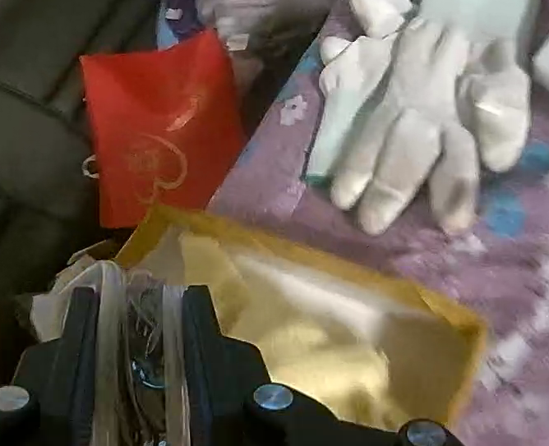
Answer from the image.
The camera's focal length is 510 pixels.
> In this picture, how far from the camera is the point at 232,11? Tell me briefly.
It's roughly 0.838 m from the lens.
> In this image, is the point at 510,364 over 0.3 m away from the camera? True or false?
False.
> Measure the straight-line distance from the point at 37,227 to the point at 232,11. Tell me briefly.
Somewhere around 0.555 m.
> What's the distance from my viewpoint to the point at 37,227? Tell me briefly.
0.911 m or so.
